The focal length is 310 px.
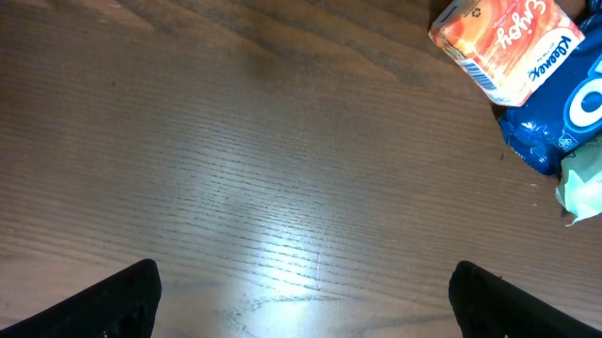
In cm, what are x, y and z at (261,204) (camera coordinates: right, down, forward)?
(-3.2, 2.6, 23.3)

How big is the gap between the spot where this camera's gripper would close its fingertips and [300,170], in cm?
13.5

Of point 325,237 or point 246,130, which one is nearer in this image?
point 246,130

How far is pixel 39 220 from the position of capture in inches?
8.89

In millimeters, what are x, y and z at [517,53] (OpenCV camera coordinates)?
(128, -70, 180)

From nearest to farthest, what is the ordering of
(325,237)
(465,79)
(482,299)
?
(482,299) < (465,79) < (325,237)

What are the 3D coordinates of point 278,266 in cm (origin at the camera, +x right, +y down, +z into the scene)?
(-2.0, 7.9, 25.1)

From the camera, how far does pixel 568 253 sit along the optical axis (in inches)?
10.45

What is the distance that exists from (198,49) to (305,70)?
0.071 m

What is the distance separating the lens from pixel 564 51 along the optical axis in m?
0.184

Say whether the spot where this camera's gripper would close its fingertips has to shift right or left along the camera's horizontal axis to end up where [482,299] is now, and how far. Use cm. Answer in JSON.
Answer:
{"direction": "right", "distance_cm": 4.8}

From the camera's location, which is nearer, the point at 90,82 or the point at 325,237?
the point at 90,82

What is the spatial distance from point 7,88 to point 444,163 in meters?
0.305

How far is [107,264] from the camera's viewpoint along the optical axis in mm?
241

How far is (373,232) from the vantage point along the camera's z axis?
0.246 meters

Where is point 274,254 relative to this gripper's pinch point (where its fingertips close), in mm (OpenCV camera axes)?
(-22, 35, 152)

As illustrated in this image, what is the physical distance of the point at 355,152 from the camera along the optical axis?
225mm

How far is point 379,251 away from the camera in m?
0.252

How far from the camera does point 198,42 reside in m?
0.195

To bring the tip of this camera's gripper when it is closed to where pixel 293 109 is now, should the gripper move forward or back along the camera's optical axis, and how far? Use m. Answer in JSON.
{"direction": "forward", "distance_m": 0.117}

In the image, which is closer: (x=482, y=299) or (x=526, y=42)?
(x=482, y=299)

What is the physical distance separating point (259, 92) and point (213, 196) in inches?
3.32

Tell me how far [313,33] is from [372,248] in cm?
17.0

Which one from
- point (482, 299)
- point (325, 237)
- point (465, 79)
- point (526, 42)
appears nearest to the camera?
point (482, 299)

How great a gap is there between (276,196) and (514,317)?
17.7 cm

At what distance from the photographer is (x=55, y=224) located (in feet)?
0.748

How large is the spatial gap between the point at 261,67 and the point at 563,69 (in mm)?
190
